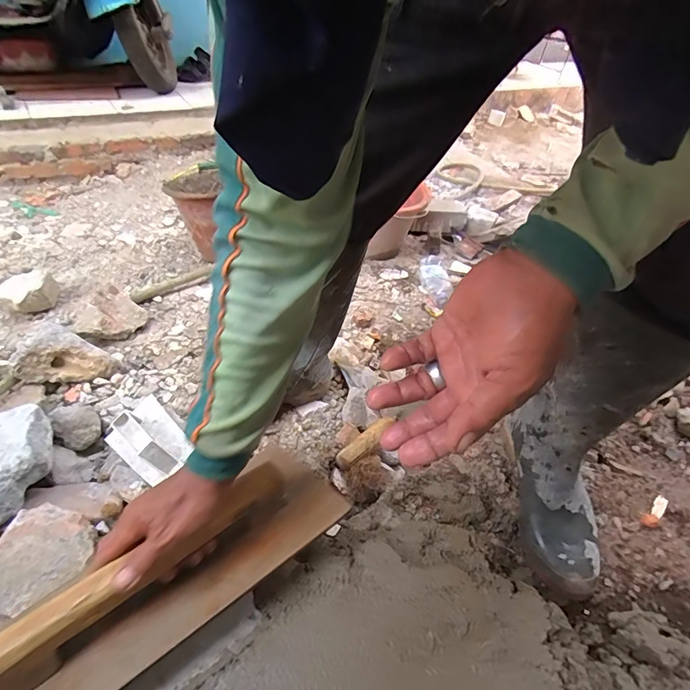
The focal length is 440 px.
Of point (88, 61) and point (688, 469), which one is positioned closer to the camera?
point (688, 469)

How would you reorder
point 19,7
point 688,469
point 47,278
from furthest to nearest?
point 19,7
point 47,278
point 688,469

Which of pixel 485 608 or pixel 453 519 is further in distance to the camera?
pixel 453 519

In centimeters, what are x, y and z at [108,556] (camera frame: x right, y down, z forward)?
(-22.2, 19.8, 40.6)

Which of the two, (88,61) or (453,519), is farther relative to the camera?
(88,61)

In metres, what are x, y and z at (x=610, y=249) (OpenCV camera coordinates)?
(0.154, -0.055, 0.257)

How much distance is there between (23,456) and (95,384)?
249 mm

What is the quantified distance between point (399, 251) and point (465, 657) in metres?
1.131

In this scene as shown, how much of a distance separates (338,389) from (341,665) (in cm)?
52.8

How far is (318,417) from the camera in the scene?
0.847m

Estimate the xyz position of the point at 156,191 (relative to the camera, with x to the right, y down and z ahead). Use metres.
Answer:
(-0.695, -0.565, 1.620)

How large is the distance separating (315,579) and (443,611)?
0.148 meters

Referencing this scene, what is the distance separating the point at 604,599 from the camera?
573 mm

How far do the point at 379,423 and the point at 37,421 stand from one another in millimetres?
560

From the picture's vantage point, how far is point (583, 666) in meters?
0.468

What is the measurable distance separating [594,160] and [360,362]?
2.287 feet

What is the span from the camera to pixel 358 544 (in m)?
0.550

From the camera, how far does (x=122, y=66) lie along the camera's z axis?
193.6 cm

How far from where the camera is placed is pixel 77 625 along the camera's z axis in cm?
37.7

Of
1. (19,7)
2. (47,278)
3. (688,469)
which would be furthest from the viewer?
(19,7)

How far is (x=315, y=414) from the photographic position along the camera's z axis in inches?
33.42

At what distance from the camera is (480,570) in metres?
0.525

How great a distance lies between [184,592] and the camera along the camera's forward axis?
430 mm
